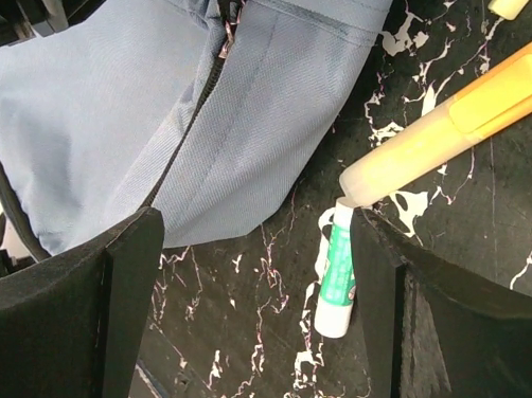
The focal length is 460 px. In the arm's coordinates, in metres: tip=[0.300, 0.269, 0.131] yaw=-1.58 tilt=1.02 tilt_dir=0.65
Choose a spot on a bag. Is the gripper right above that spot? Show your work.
Bag: pixel (76, 90)
Where the gripper would land: (411, 179)
Offset right in the image ≈ -0.208 m
Offset up in the image ≈ 0.047 m
Image right, in the arm's axes = (cos(yaw), sin(yaw)) = (cos(-1.58), sin(-1.58)) = (-0.009, -1.000)
Image up, in the arm's axes = (-sin(yaw), cos(yaw)) = (1.000, -0.009)
Move = offset right × image right + offset up × image up = -0.208 × (-0.009, -1.000) + 0.047 × (1.000, -0.009) = (0.049, 0.208) m
Target = tip + move = (0.300, 0.269) + (0.049, 0.208) = (0.349, 0.477) m
Length of the move = √(0.049² + 0.208²) = 0.214 m
Lined up (within 0.02 m)? 0.214 ≥ 0.02, so no
